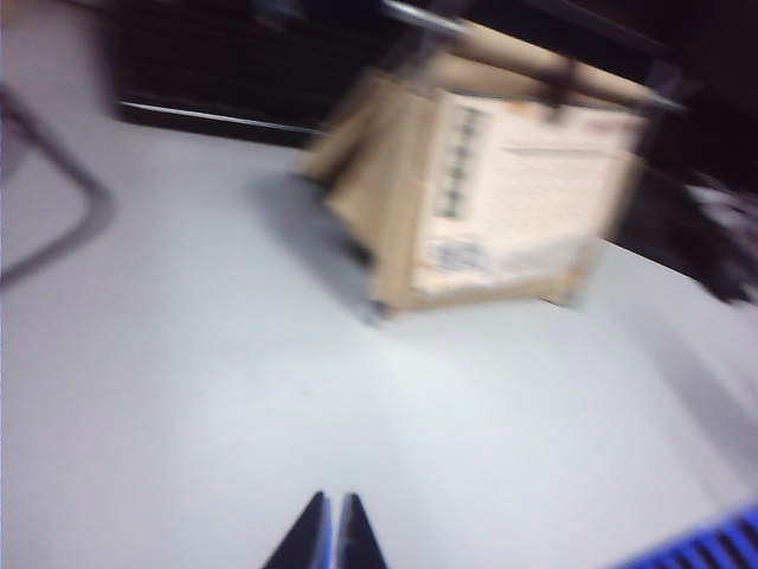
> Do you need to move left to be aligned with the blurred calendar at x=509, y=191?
no
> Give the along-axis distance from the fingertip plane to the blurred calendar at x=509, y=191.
25.2 cm or so.
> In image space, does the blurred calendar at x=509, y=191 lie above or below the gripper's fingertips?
In the image, the blurred calendar at x=509, y=191 is above the gripper's fingertips.
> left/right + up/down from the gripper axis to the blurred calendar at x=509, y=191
The gripper should go 8.1 cm right and 3.0 cm down.
